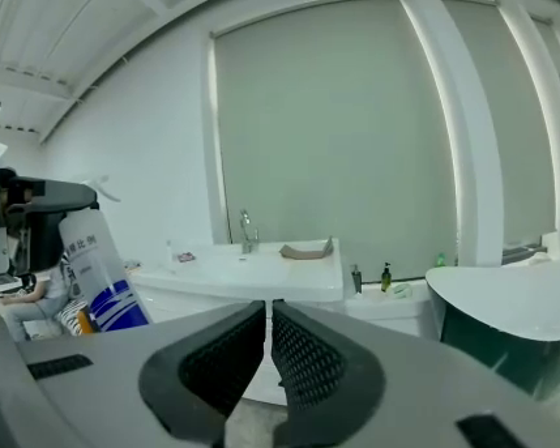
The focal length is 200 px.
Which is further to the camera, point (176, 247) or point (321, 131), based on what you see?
point (176, 247)

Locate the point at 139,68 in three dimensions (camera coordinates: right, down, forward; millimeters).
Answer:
(-1333, -1428, 1255)

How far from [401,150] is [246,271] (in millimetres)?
1147

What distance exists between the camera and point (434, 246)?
3.667ft

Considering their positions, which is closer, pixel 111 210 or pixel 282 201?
pixel 282 201

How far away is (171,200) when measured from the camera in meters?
1.31

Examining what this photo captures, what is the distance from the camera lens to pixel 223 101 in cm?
128.1

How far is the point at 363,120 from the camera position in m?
1.09

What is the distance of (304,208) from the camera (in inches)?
50.18

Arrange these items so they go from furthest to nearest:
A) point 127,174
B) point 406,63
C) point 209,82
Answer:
point 127,174 → point 209,82 → point 406,63

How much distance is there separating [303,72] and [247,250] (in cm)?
123.9

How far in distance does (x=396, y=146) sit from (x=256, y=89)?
103.5 cm

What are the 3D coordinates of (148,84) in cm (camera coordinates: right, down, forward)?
(-114.7, -118.4, 124.4)

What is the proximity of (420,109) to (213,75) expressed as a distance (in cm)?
154.3

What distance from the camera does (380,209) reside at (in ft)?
3.83

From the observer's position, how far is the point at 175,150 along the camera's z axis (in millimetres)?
1242

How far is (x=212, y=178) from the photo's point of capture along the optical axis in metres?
1.28

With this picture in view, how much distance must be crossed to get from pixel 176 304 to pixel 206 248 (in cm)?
45.2

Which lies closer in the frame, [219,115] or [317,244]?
[317,244]

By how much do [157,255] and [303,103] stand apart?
1.58 metres

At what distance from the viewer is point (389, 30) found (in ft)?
2.99

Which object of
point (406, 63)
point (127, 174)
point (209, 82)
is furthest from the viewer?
point (127, 174)

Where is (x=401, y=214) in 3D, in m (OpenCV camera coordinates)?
(0.763, -0.043, 1.140)
